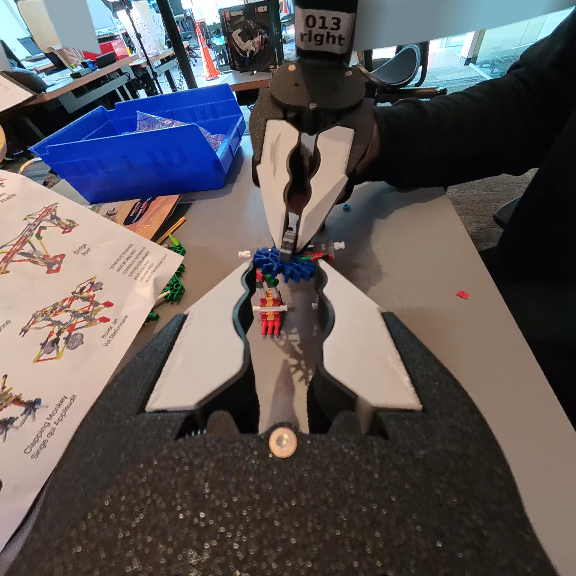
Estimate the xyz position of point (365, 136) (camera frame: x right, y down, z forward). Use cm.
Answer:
(5.6, -10.8, 17.2)

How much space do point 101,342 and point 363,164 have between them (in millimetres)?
293

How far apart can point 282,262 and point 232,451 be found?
10.5cm

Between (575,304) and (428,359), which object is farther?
(575,304)

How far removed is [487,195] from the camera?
1.46 metres

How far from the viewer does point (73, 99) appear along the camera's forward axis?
1.66 meters

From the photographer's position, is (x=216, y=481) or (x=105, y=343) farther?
(x=105, y=343)

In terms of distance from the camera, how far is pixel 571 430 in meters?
0.15

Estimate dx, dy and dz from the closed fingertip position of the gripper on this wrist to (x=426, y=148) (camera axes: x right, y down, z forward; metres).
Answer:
(0.165, -0.151, 0.136)

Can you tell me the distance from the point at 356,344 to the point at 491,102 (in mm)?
368

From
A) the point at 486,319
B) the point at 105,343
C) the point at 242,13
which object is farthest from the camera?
the point at 242,13

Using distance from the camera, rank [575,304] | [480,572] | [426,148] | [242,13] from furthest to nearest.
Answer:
[242,13], [426,148], [575,304], [480,572]

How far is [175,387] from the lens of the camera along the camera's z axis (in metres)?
0.07

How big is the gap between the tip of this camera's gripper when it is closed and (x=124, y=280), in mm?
110

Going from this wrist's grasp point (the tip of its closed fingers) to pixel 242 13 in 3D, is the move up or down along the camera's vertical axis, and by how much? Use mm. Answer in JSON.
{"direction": "up", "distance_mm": 1423}

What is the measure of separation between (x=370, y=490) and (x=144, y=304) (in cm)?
16.0

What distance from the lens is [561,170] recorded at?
0.766 ft

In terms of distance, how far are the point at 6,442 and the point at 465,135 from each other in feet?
1.48

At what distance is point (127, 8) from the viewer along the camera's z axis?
203.1 centimetres

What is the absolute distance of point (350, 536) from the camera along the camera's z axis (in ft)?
0.13

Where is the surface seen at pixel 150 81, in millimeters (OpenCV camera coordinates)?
(-1368, -2058, 2408)

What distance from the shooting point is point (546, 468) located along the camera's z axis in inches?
5.74

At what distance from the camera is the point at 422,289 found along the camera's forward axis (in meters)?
0.24

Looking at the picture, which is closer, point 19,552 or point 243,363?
point 19,552

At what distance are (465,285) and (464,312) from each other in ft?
0.10

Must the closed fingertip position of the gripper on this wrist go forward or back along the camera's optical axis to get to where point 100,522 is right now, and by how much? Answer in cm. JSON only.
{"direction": "back", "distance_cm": 11.1}

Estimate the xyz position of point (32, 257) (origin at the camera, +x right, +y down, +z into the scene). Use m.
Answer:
(-0.145, -0.017, 0.137)
